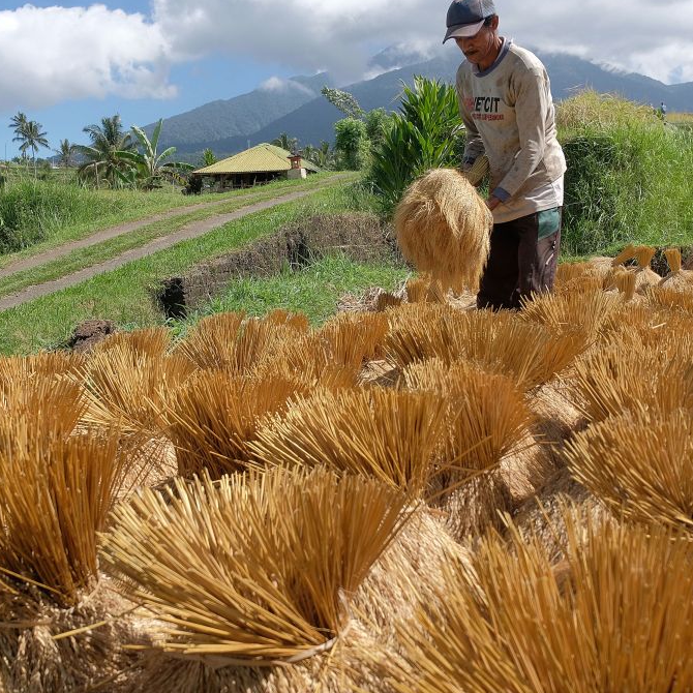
distance from camera to the dark trousers near [517, 264]?
a: 397cm
b: 217cm
=> a
distance from camera to the spot at pixel [274, 671]?
a: 338cm
b: 94cm
c: 49cm
d: 178cm
=> d
distance from camera to the spot at pixel [324, 427]?
a: 210cm
b: 26cm
c: 52cm
d: 104cm
=> a
distance from camera to the spot at pixel [506, 666]?
a: 306cm
b: 163cm
=> b
distance from camera to the spot at pixel [343, 652]?
a: 82cm
b: 17cm
c: 37cm
d: 179cm
=> d
Let me check the distance from the dark trousers near [517, 264] to the spot at pixel [506, 666].
a: 402cm
b: 273cm
=> b
